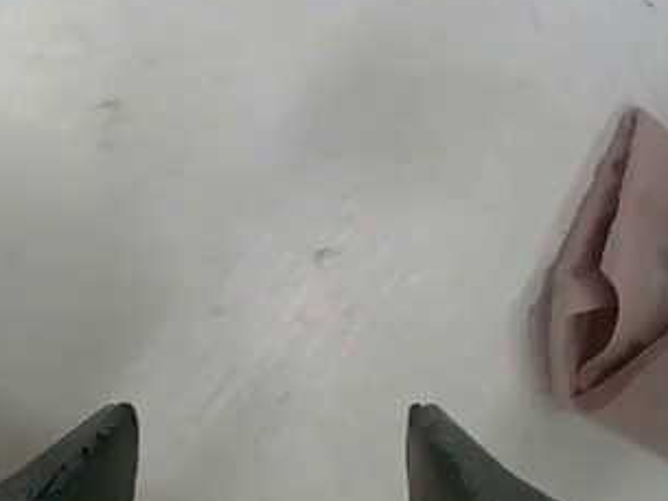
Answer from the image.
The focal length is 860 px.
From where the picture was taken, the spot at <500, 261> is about 10.0 inches away.
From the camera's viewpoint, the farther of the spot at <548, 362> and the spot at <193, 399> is the spot at <548, 362>.
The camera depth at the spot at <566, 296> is 10.2 inches.
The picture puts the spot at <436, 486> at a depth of 4.6 inches.
